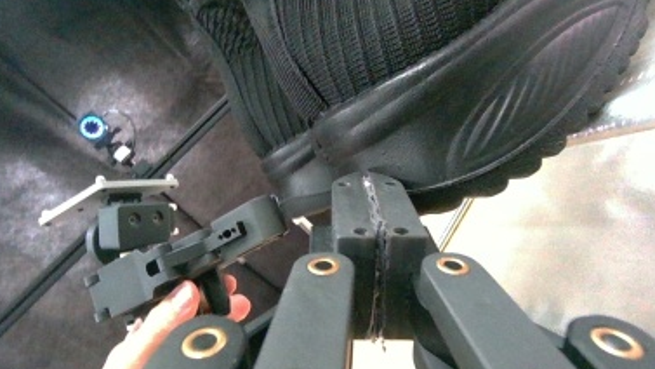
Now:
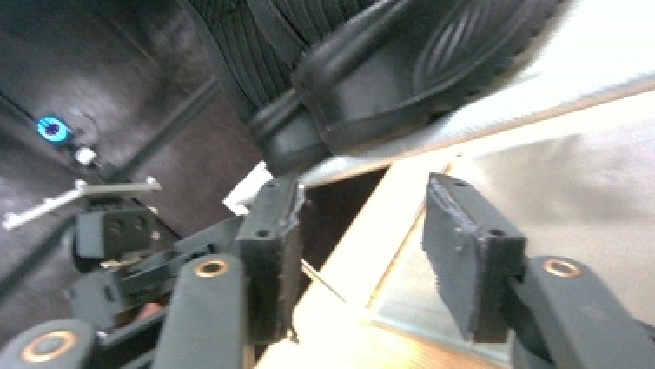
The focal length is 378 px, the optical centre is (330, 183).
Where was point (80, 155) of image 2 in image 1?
[117, 153]
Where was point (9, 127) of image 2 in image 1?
[51, 125]
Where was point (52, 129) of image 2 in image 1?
[92, 127]
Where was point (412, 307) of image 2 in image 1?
hidden
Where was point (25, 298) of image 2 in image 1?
[64, 289]
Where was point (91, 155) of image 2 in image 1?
[127, 153]
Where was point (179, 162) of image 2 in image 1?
[209, 160]
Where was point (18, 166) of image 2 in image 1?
[59, 162]
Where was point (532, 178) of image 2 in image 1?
[584, 182]
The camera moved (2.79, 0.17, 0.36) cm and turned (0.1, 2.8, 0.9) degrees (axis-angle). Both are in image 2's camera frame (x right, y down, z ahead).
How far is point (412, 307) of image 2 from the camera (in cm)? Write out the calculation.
Same point in image 1: hidden, so can't triangulate
Depth: about 37.4 cm
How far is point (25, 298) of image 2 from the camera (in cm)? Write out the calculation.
Same point in image 1: (64, 289)
Lens distortion: small
With the camera's turn undone = (64, 289) rotated by (-0.1, -2.8, -0.9) degrees = (37, 298)
Parallax in x = 37 - 25 = 12 px
Pixels from centre = 37 - 330 = -293 px
Depth = (focal length * move right - pixels from centre * move ahead) / parallax = (378 * 2.79 - (-293) * 0.36) / 12 = (1054.62 - (-105.48)) / 12 = 1160.1 / 12 = 96.7 cm
